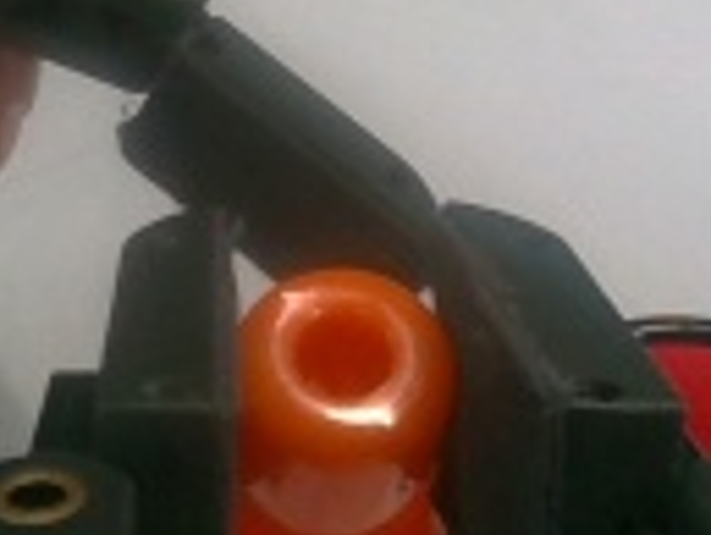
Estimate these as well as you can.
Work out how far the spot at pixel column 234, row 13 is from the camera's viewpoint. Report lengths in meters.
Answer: I'd say 0.348 m.
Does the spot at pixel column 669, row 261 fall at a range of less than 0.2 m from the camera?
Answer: Nope
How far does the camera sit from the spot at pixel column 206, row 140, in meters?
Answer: Looks like 0.144 m.
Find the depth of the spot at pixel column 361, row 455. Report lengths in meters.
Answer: Somewhere near 0.082 m.
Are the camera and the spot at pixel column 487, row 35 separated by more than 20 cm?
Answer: Yep
